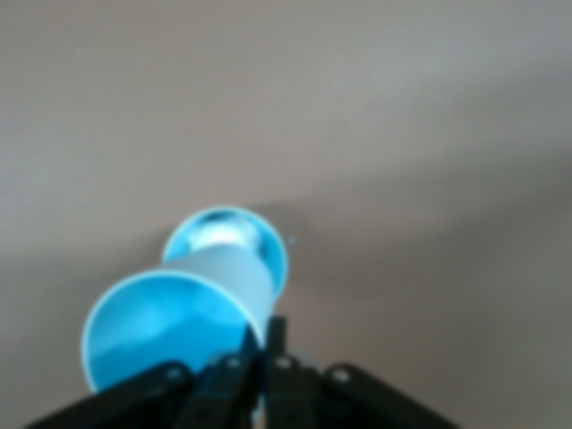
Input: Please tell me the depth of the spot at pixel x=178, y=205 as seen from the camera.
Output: roughly 285 millimeters
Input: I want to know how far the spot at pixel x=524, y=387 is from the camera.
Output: roughly 358 millimeters
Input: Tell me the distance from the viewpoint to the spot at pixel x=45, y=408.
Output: roughly 288 millimeters
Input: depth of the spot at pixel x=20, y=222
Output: roughly 269 millimeters
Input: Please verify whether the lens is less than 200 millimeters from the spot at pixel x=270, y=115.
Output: no
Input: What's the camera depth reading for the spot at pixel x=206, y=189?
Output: roughly 286 millimeters
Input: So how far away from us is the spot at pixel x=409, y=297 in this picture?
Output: roughly 326 millimeters
